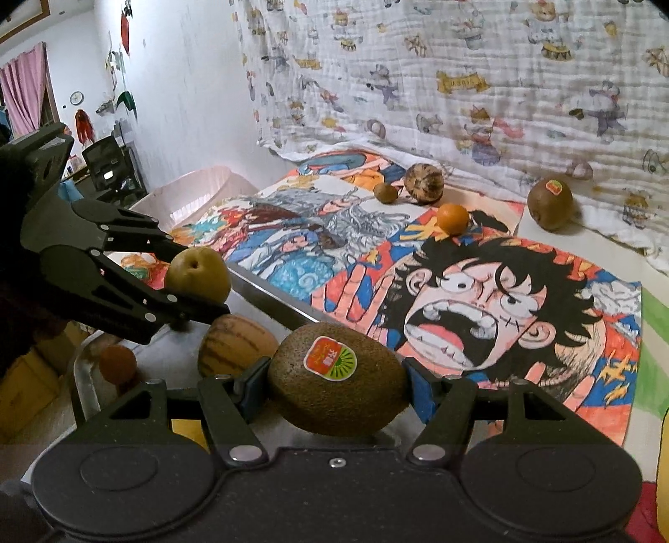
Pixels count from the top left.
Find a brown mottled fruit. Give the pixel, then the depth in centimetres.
<423, 182>, 35.6cm
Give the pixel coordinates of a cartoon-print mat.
<481, 293>
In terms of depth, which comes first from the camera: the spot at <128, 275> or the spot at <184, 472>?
the spot at <184, 472>
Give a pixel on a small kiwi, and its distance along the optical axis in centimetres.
<386, 193>, 38.2cm
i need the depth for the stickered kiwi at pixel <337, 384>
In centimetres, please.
11.1cm
